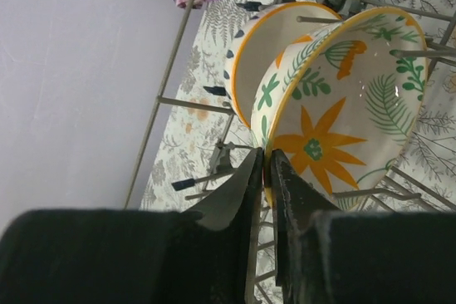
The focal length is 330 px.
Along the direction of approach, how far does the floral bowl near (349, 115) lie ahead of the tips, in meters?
about 0.046 meters
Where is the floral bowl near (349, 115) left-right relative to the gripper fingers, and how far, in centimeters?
right: 5.1 centimeters
